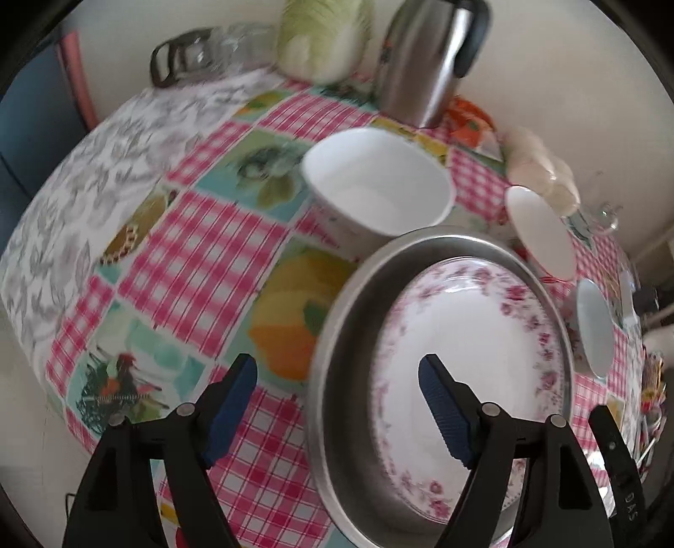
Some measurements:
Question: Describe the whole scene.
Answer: A table with a patterned, partly checked cloth holds several white bowls and a wide metal basin with a flower-patterned plate in it. A metal jug, a pale green leafy vegetable and some glassware stand near the wall at the back. Dark gripper fingers reach in from the bottom of the view.

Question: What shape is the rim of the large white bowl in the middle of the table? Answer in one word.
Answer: Round

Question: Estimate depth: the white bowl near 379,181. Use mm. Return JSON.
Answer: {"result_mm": 228}

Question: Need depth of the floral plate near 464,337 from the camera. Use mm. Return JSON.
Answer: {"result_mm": 164}

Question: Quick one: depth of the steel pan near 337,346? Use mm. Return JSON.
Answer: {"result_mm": 114}

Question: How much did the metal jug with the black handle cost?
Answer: Can't tell from the photo.

